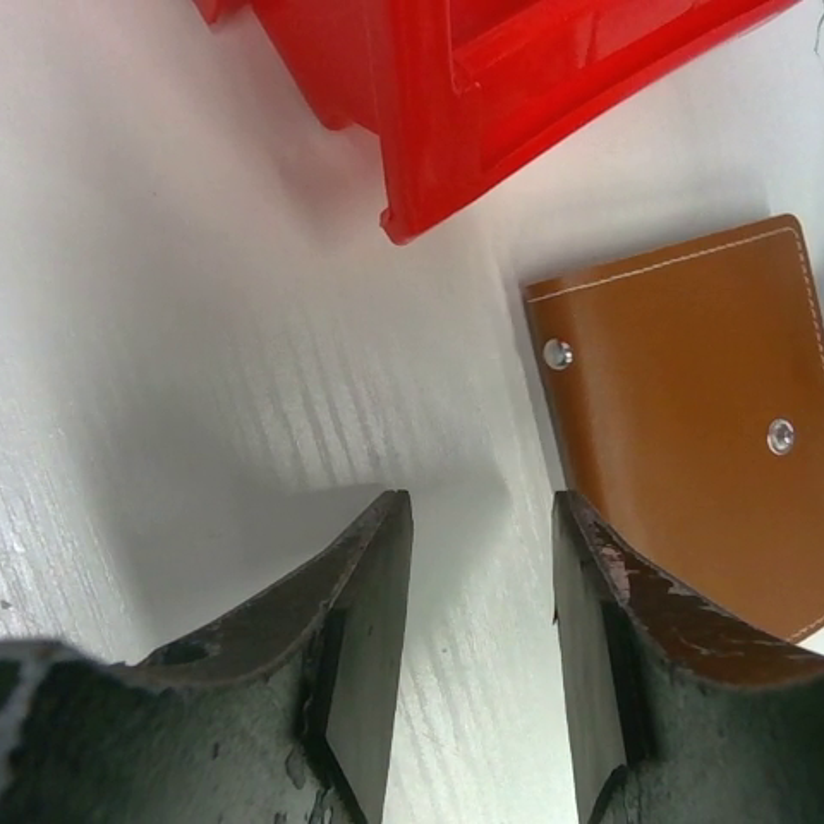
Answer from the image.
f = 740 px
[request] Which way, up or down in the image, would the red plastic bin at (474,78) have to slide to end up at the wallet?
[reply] down
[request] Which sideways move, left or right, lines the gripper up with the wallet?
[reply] right
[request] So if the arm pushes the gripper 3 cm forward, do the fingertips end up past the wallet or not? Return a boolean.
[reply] false
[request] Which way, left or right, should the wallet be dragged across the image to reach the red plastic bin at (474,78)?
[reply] left
